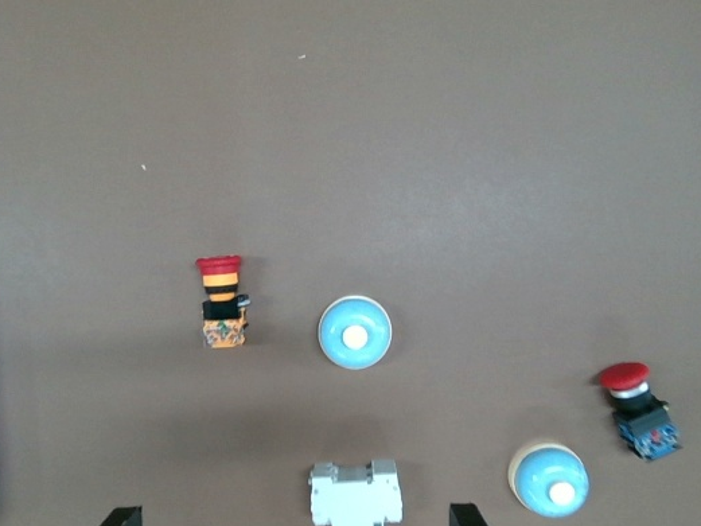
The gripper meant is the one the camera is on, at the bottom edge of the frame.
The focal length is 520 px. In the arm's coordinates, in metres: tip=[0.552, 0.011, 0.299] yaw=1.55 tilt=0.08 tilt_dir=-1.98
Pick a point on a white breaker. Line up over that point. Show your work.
White breaker: pixel (358, 506)
Spot straight below the gripper: (337, 365)
Offset right in the image ≈ 0.017 m
Offset up in the image ≈ -0.120 m
Image right, in the arm's axes = (cos(yaw), sin(yaw)) = (cos(1.55), sin(1.55)) = (0.021, 1.000)
Image up, in the arm's axes = (-sin(yaw), cos(yaw)) = (-1.000, 0.021)
Move = offset right × image right + offset up × image up = 0.017 × (0.021, 1.000) + (-0.120) × (-1.000, 0.021) = (0.120, 0.014) m
New position = tip + move = (0.552, 0.011) + (0.120, 0.014) = (0.672, 0.025) m
Length of the move = √(0.120² + 0.014²) = 0.121 m
Lined up before moving (within 0.02 m)? 0.121 ≥ 0.02, so no
